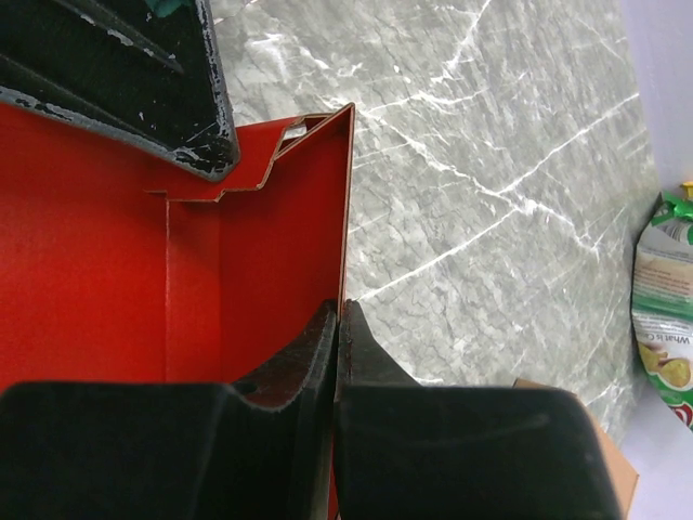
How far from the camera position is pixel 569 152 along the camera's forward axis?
1.310 feet

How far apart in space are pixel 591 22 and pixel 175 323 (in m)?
0.47

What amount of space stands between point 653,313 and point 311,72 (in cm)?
48.3

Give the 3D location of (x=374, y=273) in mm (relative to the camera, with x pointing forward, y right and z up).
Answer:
(257, 12, -10)

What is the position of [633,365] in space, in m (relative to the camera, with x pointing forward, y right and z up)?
(0.534, 0.354, -0.137)

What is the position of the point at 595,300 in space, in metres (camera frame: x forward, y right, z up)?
(0.450, 0.256, -0.046)

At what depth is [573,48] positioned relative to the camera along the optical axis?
395mm

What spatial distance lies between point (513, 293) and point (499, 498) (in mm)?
347

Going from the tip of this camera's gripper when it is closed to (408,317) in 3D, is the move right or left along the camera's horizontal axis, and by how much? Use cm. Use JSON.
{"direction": "right", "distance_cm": 4.1}

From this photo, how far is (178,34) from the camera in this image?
10.0 centimetres

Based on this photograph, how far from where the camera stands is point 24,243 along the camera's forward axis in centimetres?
14.1

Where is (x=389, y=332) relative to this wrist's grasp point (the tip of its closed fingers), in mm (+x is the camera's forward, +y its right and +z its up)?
(118, 27, -28)

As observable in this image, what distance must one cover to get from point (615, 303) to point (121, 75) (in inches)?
21.03

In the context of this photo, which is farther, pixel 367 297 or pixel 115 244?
pixel 367 297

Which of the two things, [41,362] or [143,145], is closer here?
[143,145]

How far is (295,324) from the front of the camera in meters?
0.16

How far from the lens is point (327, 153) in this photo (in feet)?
0.47

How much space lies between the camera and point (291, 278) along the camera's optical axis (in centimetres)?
15.7

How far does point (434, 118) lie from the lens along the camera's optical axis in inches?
11.14

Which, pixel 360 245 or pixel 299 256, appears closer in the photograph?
pixel 299 256

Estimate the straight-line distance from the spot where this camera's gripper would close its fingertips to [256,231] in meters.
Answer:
0.05

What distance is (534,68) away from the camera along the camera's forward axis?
355 mm

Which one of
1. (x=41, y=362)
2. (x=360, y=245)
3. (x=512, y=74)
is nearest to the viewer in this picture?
(x=41, y=362)

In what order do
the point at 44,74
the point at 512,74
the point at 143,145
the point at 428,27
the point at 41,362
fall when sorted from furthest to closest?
the point at 512,74 → the point at 428,27 → the point at 41,362 → the point at 143,145 → the point at 44,74

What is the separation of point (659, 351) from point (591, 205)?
0.660ft

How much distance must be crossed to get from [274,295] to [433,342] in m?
0.16

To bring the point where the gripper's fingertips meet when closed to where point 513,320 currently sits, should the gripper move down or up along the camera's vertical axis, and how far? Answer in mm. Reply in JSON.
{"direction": "down", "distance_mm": 34}
